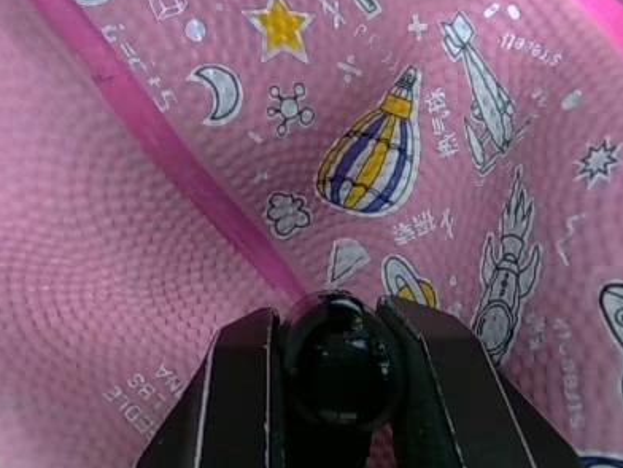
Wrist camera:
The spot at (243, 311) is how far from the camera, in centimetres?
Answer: 9.8 cm.
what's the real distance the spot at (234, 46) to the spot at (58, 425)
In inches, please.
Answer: 2.5 in.
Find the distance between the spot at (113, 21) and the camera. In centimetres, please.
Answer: 8.1 cm.
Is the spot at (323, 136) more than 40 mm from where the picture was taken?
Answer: Yes.
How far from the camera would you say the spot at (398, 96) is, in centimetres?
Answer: 10.6 cm.
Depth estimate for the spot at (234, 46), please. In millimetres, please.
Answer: 87 mm.
